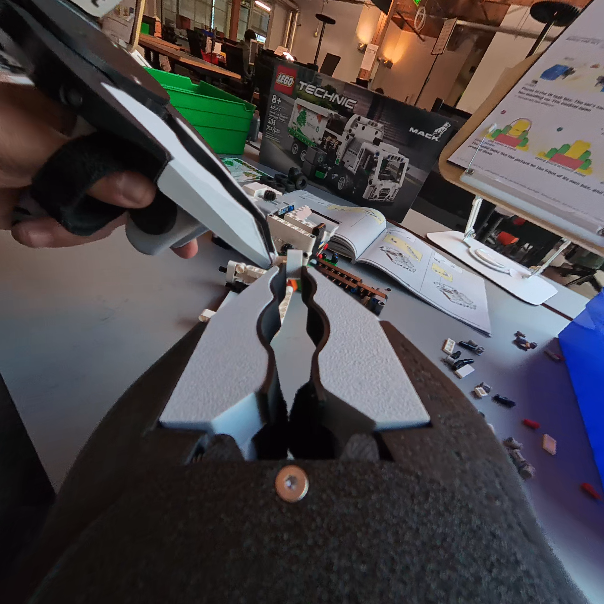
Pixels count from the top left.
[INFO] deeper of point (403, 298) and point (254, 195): Point (403, 298).
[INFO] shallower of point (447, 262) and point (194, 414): Point (194, 414).
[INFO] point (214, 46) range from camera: 4.451 m.
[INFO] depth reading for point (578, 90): 0.401 m.
